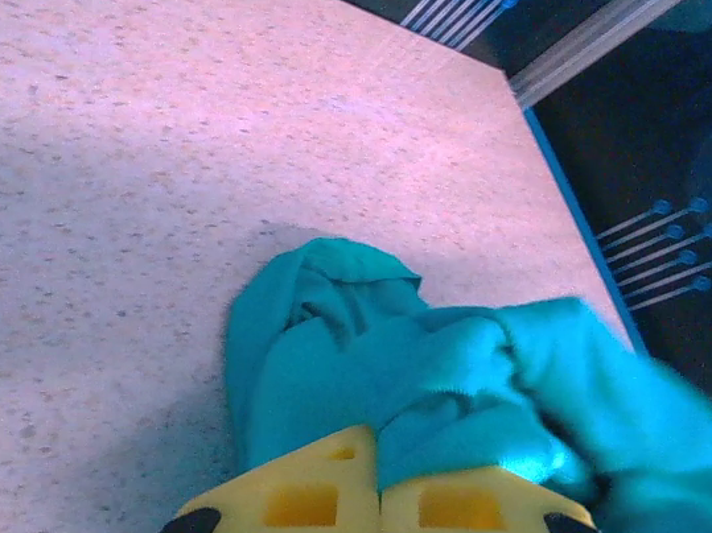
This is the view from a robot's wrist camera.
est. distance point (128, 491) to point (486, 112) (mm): 574
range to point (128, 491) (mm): 218
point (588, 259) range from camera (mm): 658
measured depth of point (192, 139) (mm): 320
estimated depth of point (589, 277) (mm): 634
